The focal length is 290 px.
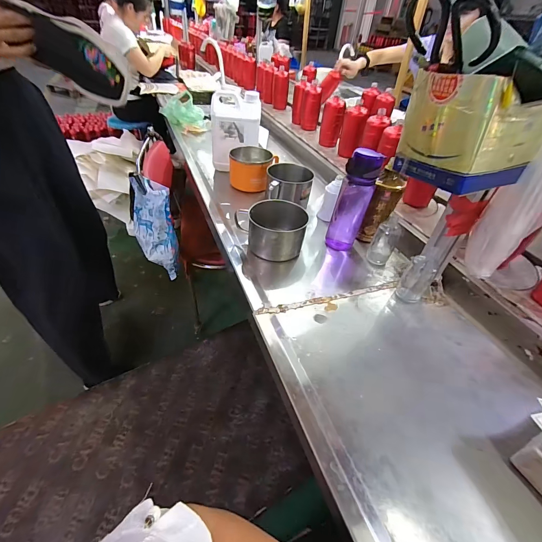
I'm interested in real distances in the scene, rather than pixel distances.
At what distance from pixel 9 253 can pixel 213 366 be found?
0.713m

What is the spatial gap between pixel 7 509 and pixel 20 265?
0.643 metres

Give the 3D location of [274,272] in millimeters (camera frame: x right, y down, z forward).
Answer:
(7, 4, 710)

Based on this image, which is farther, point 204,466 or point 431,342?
point 204,466

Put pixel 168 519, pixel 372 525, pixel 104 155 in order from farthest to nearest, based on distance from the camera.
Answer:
1. pixel 104 155
2. pixel 372 525
3. pixel 168 519

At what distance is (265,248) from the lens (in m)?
0.679

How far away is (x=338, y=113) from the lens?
1.160 metres

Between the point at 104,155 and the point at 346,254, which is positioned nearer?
the point at 346,254

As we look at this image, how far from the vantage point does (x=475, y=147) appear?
390 millimetres

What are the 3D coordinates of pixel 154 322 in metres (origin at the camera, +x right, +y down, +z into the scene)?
(-0.540, 0.239, 1.323)

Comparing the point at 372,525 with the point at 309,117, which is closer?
the point at 372,525

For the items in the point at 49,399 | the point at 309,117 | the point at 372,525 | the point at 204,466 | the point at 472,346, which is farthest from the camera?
the point at 309,117

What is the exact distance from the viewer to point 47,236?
78.8 centimetres

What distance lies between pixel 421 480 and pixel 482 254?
0.347 metres

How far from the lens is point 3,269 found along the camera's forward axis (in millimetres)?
741

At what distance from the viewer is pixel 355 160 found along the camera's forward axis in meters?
0.619

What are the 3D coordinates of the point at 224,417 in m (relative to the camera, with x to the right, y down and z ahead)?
(-0.157, 0.485, 0.956)

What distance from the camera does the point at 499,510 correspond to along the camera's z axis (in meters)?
0.366

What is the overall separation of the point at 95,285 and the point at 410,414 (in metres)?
1.029

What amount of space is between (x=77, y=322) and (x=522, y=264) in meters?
1.289

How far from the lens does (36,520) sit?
0.719 meters

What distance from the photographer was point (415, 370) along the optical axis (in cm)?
51.9

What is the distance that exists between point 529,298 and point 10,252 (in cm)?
123.6
